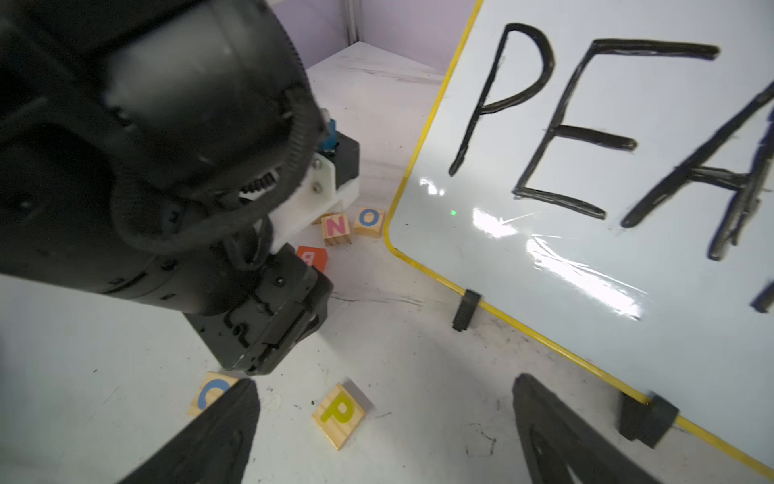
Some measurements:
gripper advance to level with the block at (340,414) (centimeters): 6.4
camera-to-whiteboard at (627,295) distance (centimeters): 19.9
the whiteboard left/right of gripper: right
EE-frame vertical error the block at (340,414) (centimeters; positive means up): -11.5
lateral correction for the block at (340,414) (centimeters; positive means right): -3.3
